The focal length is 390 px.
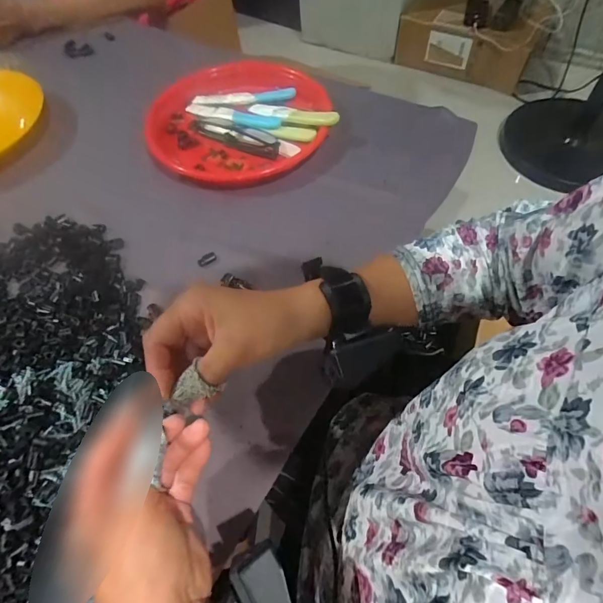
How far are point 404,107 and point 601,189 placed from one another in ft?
1.255

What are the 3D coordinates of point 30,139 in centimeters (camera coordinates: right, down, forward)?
(-42.0, -25.1, 59.6)

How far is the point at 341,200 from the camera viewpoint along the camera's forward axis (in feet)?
1.580

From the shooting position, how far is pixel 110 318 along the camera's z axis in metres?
0.394

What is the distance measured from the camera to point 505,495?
189mm

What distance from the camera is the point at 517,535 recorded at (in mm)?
176

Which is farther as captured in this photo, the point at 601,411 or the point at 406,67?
the point at 406,67

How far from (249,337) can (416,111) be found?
1.563ft

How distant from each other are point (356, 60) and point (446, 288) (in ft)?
5.477

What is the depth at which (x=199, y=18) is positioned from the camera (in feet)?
3.616

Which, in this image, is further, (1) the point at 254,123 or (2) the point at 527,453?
(1) the point at 254,123

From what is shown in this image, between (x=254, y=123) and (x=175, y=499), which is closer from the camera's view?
(x=175, y=499)

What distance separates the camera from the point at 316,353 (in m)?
0.377

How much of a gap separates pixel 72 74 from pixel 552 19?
1.725m

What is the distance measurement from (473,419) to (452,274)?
140 millimetres

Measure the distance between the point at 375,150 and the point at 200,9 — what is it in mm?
881

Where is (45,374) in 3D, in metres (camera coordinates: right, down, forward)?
(-0.233, 0.066, 0.349)

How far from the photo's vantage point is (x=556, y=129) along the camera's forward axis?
1316 mm

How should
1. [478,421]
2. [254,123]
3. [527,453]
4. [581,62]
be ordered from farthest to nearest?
1. [581,62]
2. [254,123]
3. [478,421]
4. [527,453]

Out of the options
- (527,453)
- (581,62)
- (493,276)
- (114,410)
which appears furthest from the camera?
(581,62)

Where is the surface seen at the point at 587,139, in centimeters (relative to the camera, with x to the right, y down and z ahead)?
(96.5, -54.7, 129.8)

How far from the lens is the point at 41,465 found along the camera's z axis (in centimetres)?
31.6

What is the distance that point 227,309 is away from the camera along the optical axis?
27.4 cm
